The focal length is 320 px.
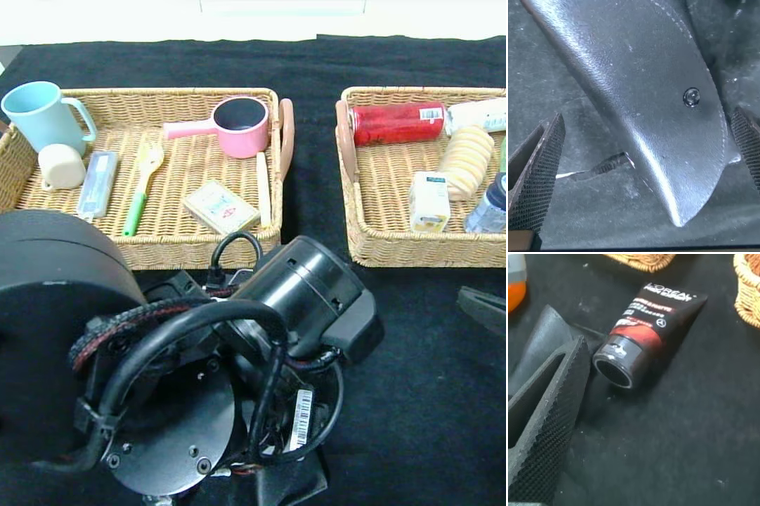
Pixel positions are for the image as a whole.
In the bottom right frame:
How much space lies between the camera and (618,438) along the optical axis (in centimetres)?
30.4

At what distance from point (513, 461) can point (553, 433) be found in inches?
0.69

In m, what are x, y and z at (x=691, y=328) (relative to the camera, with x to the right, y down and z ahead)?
(0.060, -0.053, 0.321)

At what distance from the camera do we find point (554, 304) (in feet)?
1.277

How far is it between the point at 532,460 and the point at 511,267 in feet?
0.582

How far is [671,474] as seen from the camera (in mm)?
277

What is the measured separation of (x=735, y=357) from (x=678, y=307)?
0.077 meters

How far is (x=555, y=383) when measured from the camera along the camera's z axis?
103 millimetres

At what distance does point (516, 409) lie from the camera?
3.70 inches

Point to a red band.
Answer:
(648,334)

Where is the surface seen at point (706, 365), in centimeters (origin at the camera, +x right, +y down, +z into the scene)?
(7.2, -1.4, 30.2)

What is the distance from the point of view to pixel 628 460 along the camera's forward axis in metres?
0.294

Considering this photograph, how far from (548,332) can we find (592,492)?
16.0cm

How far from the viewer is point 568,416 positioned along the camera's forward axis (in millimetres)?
106

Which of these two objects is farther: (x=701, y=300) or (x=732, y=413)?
(x=701, y=300)

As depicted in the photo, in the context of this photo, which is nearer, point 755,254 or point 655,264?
point 755,254

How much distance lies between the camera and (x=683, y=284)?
344 mm

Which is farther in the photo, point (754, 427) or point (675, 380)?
point (675, 380)
